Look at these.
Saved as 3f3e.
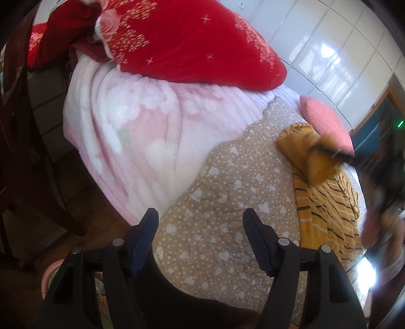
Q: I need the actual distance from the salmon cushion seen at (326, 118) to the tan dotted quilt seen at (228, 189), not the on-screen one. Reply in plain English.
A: distance from the salmon cushion seen at (326, 118) to the tan dotted quilt seen at (228, 189) is roughly 0.714 m
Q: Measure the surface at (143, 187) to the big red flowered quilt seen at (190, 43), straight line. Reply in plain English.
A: The surface at (143, 187) and the big red flowered quilt seen at (190, 43) sit about 0.292 m from each other.
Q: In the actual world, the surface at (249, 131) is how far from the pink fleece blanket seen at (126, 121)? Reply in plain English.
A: The straight-line distance between the surface at (249, 131) and the pink fleece blanket seen at (126, 121) is 0.232 m.
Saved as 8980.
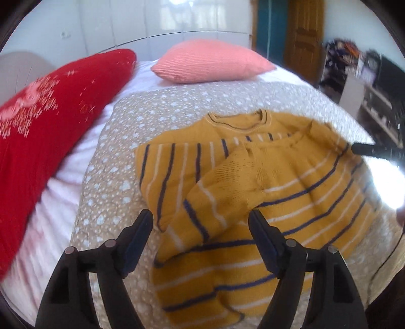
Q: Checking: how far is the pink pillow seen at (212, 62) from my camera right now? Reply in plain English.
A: The pink pillow seen at (212, 62) sits 0.408 m from the camera.
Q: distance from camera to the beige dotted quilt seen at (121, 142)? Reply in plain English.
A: From where the picture was taken, the beige dotted quilt seen at (121, 142) is about 0.279 m away.
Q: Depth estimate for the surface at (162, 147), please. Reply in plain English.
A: The distance from the camera to the surface at (162, 147) is 0.234 m.
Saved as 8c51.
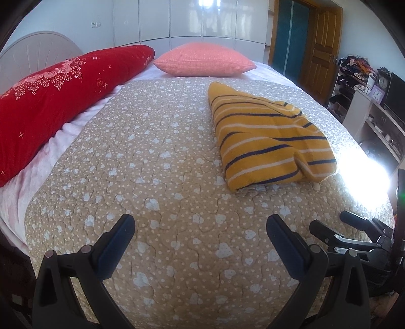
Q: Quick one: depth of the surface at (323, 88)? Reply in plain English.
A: The camera depth at the surface at (323, 88) is 1.689 m.
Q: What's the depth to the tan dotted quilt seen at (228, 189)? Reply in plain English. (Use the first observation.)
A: In camera coordinates, the tan dotted quilt seen at (228, 189) has a depth of 0.202 m.
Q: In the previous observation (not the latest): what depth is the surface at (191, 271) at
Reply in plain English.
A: The estimated depth of the surface at (191, 271) from the camera is 0.132 m.
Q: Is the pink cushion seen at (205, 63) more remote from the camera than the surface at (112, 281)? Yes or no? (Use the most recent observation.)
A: Yes.
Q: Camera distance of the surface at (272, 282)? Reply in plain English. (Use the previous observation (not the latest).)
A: The distance between the camera and the surface at (272, 282) comes out to 0.114 m.
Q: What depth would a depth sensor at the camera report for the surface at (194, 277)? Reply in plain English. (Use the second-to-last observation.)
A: The distance from the camera to the surface at (194, 277) is 0.128 m.
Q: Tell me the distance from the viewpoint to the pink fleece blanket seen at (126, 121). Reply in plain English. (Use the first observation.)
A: The camera sees the pink fleece blanket seen at (126, 121) at a depth of 0.220 m.
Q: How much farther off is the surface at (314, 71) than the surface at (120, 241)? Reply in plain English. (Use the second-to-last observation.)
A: Along the optical axis, the surface at (314, 71) is offset behind the surface at (120, 241) by 1.513 m.
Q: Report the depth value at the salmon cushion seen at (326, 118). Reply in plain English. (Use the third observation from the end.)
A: From the lens, the salmon cushion seen at (326, 118) is about 0.537 m away.
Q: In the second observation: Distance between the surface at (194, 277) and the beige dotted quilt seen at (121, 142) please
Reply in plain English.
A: The vector from the surface at (194, 277) to the beige dotted quilt seen at (121, 142) has a length of 0.269 m.
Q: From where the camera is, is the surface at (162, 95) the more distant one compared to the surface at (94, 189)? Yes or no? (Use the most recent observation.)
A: Yes.
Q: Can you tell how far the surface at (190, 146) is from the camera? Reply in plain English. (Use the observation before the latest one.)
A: The surface at (190, 146) is at a depth of 0.234 m.
